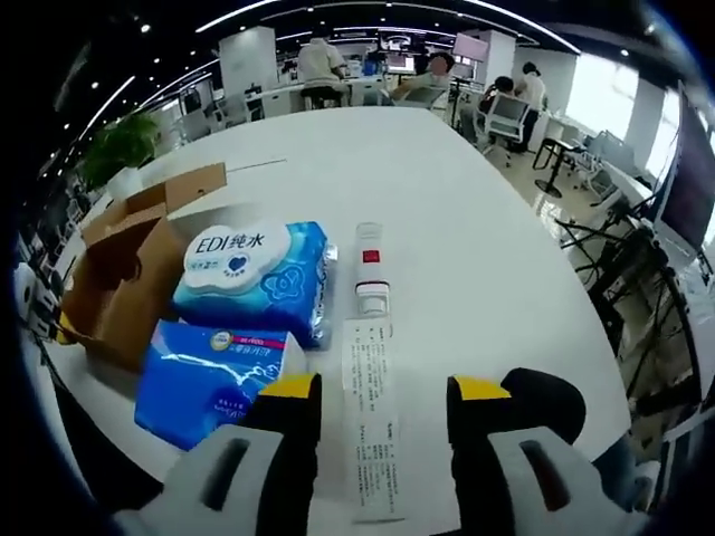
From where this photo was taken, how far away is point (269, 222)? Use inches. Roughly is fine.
Roughly 7 in.
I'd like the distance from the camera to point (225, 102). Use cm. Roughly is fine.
Roughly 199 cm.
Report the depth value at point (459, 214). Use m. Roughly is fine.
Roughly 0.31 m.
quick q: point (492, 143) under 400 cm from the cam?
Yes.
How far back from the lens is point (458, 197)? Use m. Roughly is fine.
Roughly 0.34 m.
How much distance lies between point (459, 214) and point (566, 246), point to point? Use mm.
Roughly 1860 mm.
